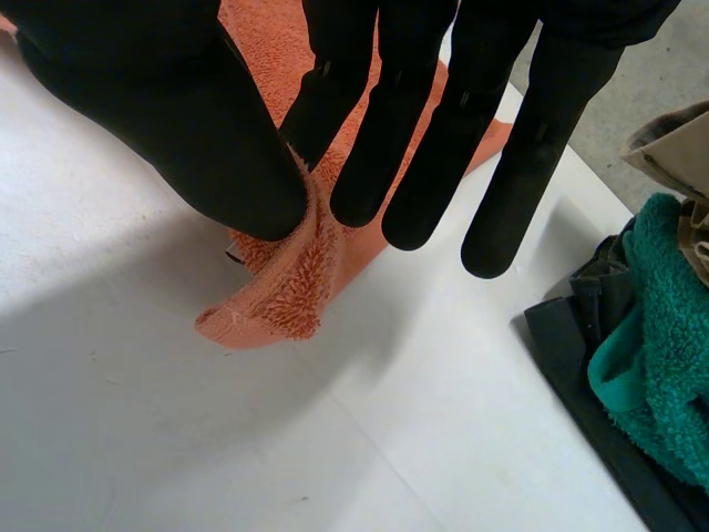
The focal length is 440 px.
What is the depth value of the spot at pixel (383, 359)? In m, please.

The spot at pixel (383, 359) lies at roughly 0.179 m from the camera.

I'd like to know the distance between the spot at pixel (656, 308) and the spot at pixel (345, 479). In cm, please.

The straight-line distance between the spot at pixel (656, 308) and the spot at pixel (345, 479) is 15.8 cm.

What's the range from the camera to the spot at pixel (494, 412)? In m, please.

The estimated depth of the spot at pixel (494, 412) from the camera is 0.198 m.

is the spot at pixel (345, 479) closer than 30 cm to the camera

Yes.

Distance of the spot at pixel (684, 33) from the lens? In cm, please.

The spot at pixel (684, 33) appears at a camera distance of 47.4 cm.

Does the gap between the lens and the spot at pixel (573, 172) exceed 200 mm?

Yes.

